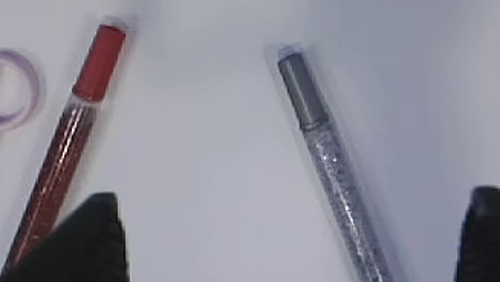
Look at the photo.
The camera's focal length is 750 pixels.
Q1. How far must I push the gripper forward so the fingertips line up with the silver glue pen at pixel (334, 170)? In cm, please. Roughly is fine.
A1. Approximately 18 cm.

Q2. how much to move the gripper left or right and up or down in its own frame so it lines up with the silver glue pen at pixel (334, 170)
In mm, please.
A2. 23 mm right and 109 mm down.

